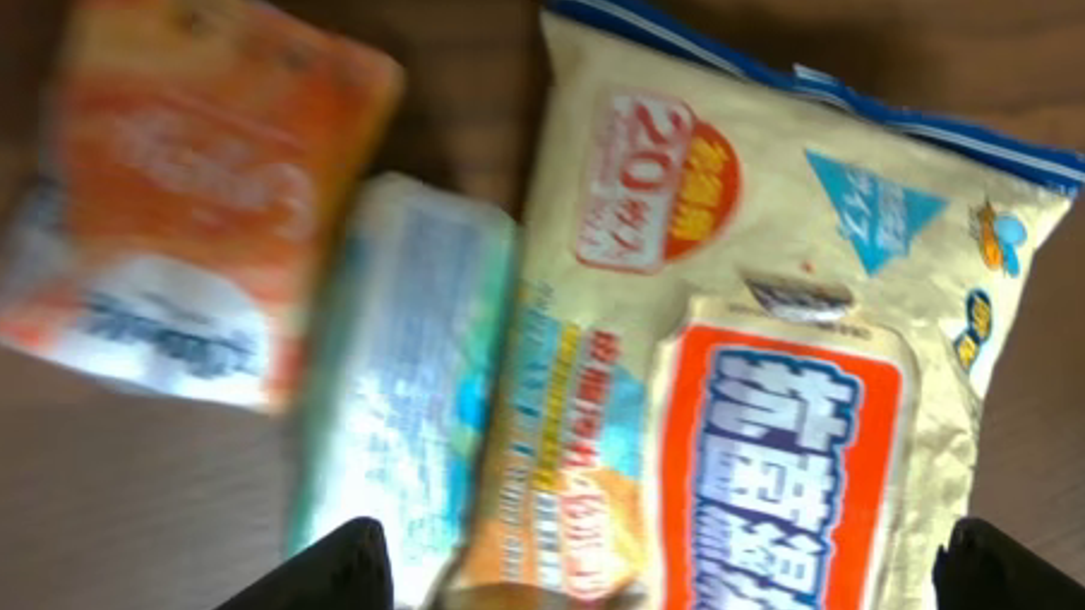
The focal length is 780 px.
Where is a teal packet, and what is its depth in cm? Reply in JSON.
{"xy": [404, 361], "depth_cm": 15.2}
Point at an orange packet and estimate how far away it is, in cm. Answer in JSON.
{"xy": [217, 109], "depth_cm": 13.6}
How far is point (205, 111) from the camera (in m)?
0.135
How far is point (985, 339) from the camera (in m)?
0.159
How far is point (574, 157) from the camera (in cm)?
16.6
